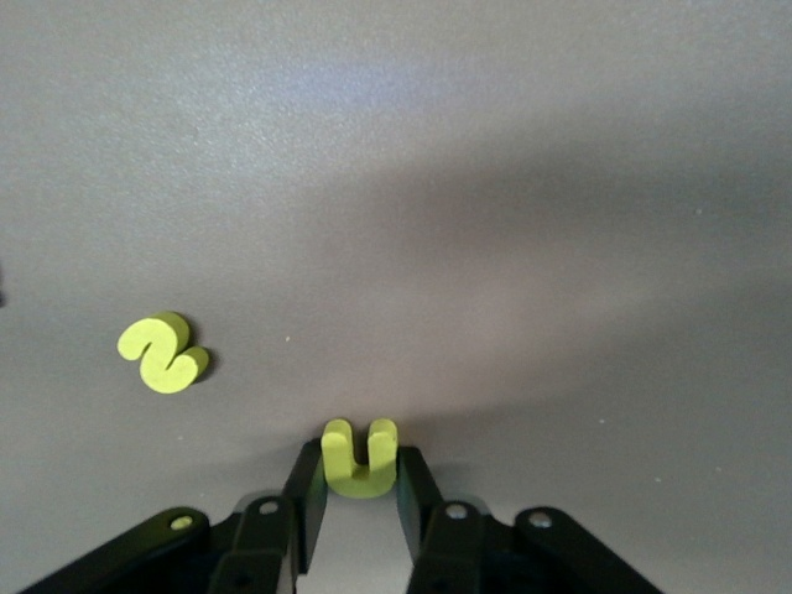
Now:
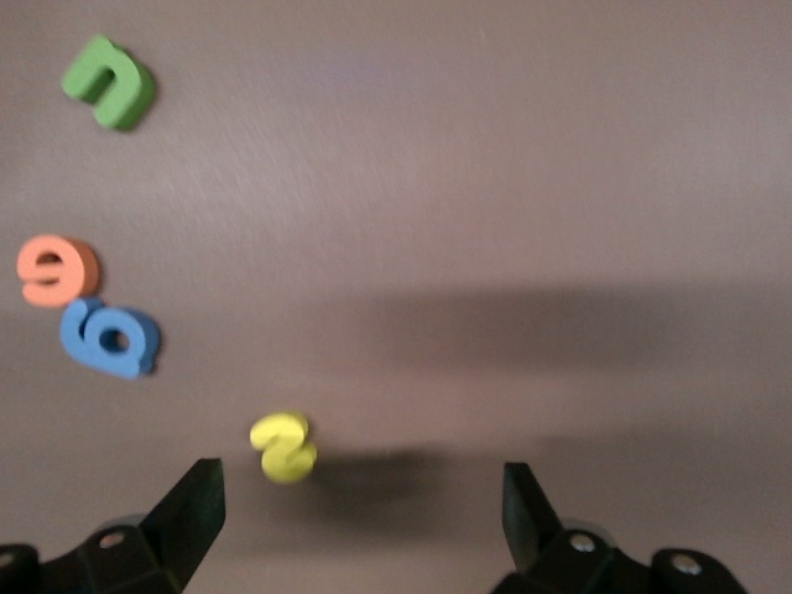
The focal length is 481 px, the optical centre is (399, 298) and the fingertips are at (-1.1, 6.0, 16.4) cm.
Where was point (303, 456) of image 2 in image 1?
[183, 360]
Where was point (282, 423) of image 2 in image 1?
[156, 328]
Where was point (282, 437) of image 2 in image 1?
[155, 342]
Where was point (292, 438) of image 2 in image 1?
[165, 342]
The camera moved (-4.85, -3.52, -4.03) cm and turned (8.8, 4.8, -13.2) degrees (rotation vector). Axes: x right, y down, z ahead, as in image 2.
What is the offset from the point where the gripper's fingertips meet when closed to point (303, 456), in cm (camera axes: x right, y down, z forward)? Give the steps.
Same point in image 1: (183, 360)
Lens distortion: small
Without the rotation = (183, 360) rotated by (-8.8, -4.8, 13.2) degrees = (109, 381)
Disparity in x = 109 - 303 = -194 px
Pixels from centre = 109 - 399 = -290 px
Depth = (focal length × move right - pixels from centre × move ahead) / disparity = (481 × (-4.85) - (-290) × (-4.03)) / (-194) = (-2332.85 - 1168.7) / (-194) = -3501.55 / (-194) = 18.0 cm
Right of the camera = (x - centre x) × depth / focal length = (303 - 399) × 18.0 / 481 = -3.6 cm
Down from the camera = (y - centre y) × depth / focal length = (456 - 298) × 18.0 / 481 = 5.9 cm
From the fingertips = (right, down, depth) - fingertips = (-3.6, 5.9, 18.0) - (-1.1, 6.0, 16.4) = (-2.5, -0.1, 1.6) cm
Between the fingers? no
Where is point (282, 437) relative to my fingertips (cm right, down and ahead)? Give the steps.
Same point in image 1: (155, 342)
Lens distortion: small
Without the rotation = (155, 342) rotated by (-8.8, -4.8, 13.2) degrees = (85, 355)
Disparity in x = 85 - 282 = -197 px
Pixels from centre = 85 - 399 = -314 px
Depth = (focal length × move right - pixels from centre × move ahead) / disparity = (481 × (-4.85) - (-314) × (-4.03)) / (-197) = (-2332.85 - 1265.42) / (-197) = -3598.27 / (-197) = 18.3 cm
Right of the camera = (x - centre x) × depth / focal length = (282 - 399) × 18.3 / 481 = -4.5 cm
Down from the camera = (y - centre y) × depth / focal length = (437 - 298) × 18.3 / 481 = 5.3 cm
From the fingertips = (right, down, depth) - fingertips = (-4.5, 5.3, 18.3) - (-1.1, 6.0, 16.4) = (-3.4, -0.7, 1.9) cm
Between the fingers? no
